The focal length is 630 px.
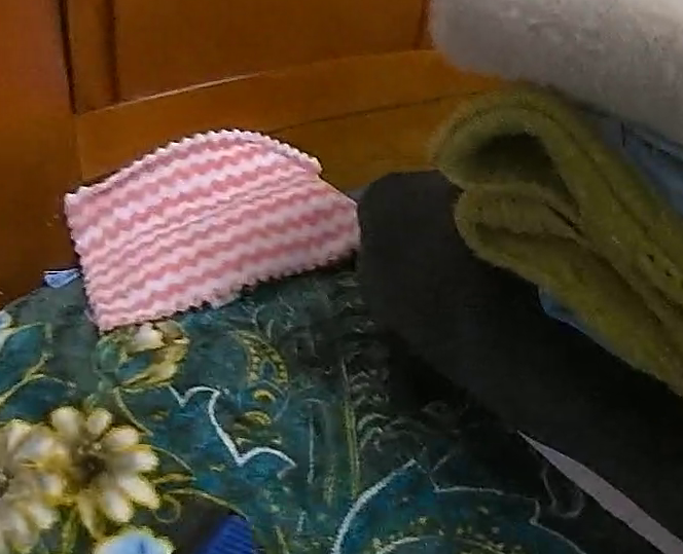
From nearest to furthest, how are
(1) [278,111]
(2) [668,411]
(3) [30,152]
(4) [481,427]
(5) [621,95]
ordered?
1. (5) [621,95]
2. (2) [668,411]
3. (4) [481,427]
4. (3) [30,152]
5. (1) [278,111]

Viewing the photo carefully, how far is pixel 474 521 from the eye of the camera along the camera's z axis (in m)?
0.270

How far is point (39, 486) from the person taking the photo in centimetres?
27.4

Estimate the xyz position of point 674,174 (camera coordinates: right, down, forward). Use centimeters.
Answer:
(12.1, -4.0, 20.9)

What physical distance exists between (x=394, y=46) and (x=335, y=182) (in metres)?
0.128

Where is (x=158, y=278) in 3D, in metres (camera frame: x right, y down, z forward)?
(-0.119, -0.001, 0.396)

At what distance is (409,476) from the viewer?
0.959 feet

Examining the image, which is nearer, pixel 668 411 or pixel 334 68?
pixel 668 411

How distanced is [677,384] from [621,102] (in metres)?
0.106

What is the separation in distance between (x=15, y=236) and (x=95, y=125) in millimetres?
94

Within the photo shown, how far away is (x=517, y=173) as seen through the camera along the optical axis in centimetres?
23.6

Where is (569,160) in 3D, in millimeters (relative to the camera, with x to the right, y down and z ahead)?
(81, -43, 214)

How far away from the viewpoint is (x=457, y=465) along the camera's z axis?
299mm

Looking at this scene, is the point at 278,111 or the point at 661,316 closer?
the point at 661,316

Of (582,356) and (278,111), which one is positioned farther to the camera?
(278,111)

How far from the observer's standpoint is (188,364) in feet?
1.140

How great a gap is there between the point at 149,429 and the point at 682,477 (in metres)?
0.251

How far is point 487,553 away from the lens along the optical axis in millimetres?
256

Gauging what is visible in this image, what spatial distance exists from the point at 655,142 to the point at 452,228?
0.390 ft

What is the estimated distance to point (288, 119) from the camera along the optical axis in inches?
19.47

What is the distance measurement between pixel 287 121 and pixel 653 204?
0.345m

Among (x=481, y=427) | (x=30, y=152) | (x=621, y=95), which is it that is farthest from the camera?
(x=30, y=152)

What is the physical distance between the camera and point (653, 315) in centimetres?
21.4
